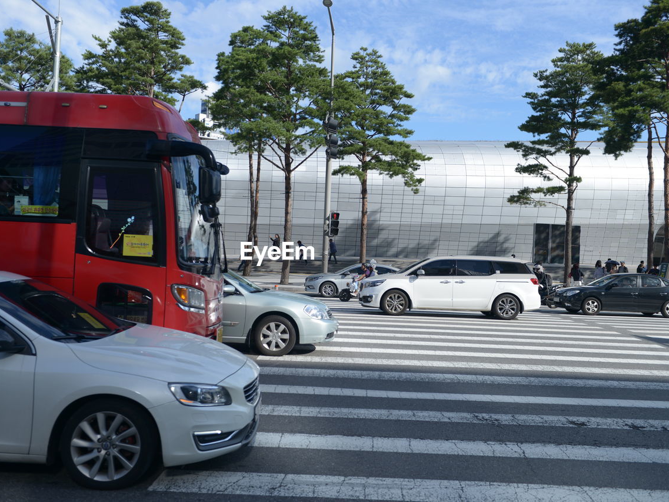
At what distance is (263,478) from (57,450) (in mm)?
1515

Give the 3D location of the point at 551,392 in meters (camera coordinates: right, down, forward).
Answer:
(2.86, 1.87, 8.13)

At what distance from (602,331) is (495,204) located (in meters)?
36.0

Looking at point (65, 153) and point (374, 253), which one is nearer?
point (65, 153)

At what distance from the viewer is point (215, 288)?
26.9ft

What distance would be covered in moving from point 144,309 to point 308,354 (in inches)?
148

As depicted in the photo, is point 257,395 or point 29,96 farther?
point 29,96

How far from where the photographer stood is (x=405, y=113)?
36.7 meters

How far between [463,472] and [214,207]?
4682 millimetres

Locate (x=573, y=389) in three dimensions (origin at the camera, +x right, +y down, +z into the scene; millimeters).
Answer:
(3268, 1891, 8425)

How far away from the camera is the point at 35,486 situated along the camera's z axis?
448 cm

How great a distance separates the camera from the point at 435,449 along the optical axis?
561 cm

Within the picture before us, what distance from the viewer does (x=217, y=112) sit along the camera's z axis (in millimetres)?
29055

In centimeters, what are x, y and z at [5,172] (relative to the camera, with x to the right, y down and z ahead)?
(-400, -95, 751)

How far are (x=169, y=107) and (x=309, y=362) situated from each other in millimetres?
4308

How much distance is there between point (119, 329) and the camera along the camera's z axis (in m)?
5.42

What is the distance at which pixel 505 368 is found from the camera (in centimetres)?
979

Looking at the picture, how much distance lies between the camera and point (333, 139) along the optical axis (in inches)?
907

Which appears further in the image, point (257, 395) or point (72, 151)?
point (72, 151)

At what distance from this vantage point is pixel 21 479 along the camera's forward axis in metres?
4.60

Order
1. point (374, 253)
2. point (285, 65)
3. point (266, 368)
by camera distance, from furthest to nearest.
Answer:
point (374, 253)
point (285, 65)
point (266, 368)

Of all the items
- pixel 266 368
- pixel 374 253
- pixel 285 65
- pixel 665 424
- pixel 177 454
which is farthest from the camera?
pixel 374 253

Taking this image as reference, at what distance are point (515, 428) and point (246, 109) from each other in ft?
76.7
